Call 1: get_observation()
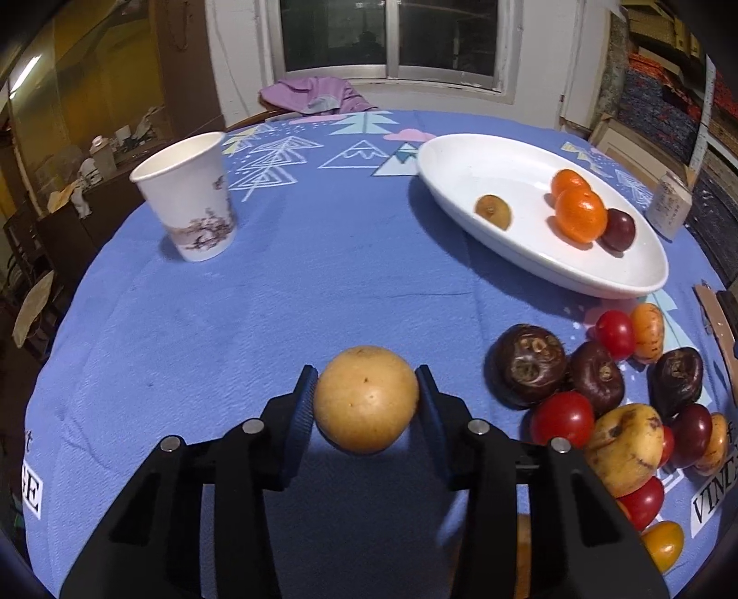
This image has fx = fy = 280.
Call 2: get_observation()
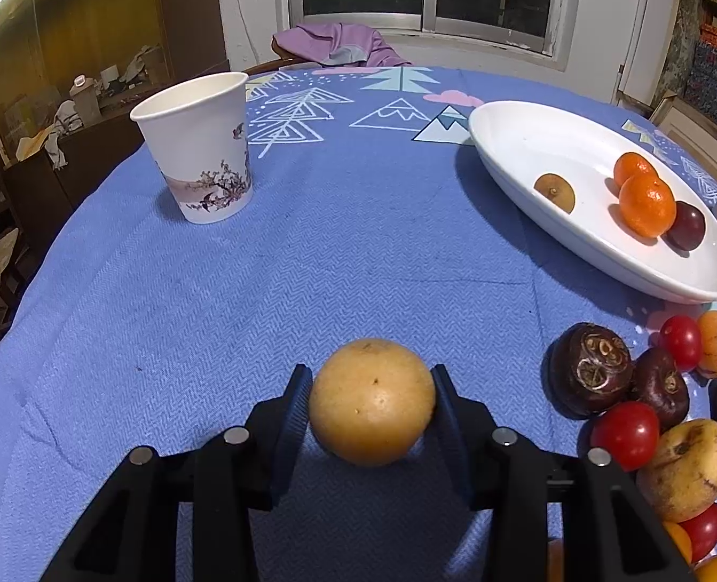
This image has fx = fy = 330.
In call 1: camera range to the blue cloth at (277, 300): 16.3 centimeters.
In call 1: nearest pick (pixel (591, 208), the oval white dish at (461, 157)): Pixel (591, 208).
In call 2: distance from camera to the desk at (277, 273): 16.2 centimeters.
